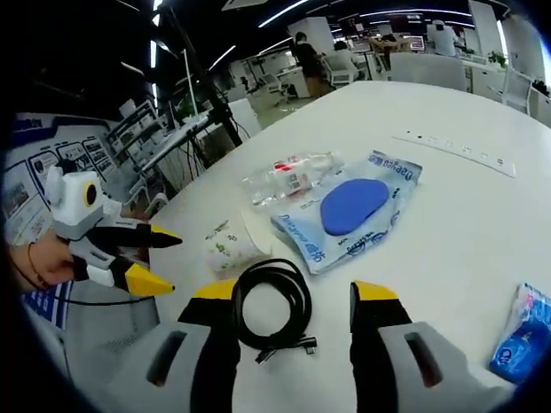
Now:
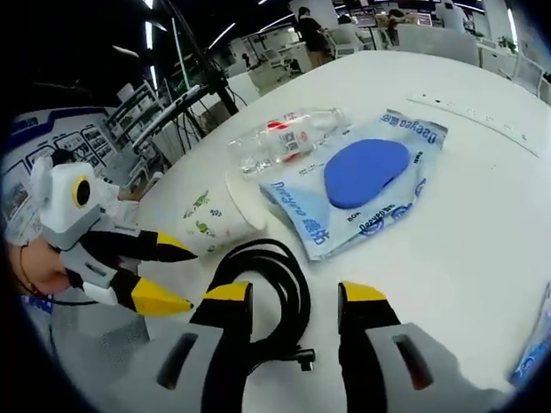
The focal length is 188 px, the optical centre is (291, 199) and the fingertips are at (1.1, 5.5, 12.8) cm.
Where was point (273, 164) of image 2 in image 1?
[279, 199]
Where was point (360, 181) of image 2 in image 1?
[348, 214]
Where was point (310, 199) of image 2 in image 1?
[309, 228]
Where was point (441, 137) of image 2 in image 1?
[416, 174]
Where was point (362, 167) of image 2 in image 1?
[350, 203]
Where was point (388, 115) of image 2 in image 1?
[374, 156]
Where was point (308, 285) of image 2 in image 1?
[310, 292]
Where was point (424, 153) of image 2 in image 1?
[401, 189]
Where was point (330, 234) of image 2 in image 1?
[325, 254]
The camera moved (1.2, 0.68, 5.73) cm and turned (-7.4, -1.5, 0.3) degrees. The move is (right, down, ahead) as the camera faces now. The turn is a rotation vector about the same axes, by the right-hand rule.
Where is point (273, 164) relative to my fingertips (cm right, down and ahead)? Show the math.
Same point in image 1: (279, 199)
Lens distortion: small
Without the rotation = (279, 199) rotated by (7.4, 1.5, -0.3) degrees = (284, 175)
Shift in x = 284 - 273 = 11 px
Pixels from centre = 284 - 291 = -7 px
Depth = (focal length * move right - pixels from centre * move ahead) / shift = (188 * 1.2 - (-7) * 5.73) / 11 = (225.6 - (-40.11)) / 11 = 265.71 / 11 = 24.2 cm
Right of the camera ~ -2.3 cm
Down from the camera ~ -4.7 cm
From the fingertips = (right, down, depth) - fingertips = (-2.3, -4.7, 24.2) - (1.1, 5.5, 12.8) = (-3.4, -10.2, 11.4) cm
Between the fingers? no
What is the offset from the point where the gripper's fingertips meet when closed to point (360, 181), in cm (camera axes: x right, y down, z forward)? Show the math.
Same point in image 1: (348, 214)
Lens distortion: small
Without the rotation = (348, 214) rotated by (7.4, 1.5, -0.3) degrees = (353, 189)
Shift in y = 189 - 181 = 8 px, too small to triangulate
Estimated depth ~ 17.7 cm
Right of the camera ~ 6.9 cm
Down from the camera ~ -1.9 cm
From the fingertips = (right, down, depth) - fingertips = (6.9, -1.9, 17.7) - (1.1, 5.5, 12.8) = (5.8, -7.4, 4.9) cm
Between the fingers? no
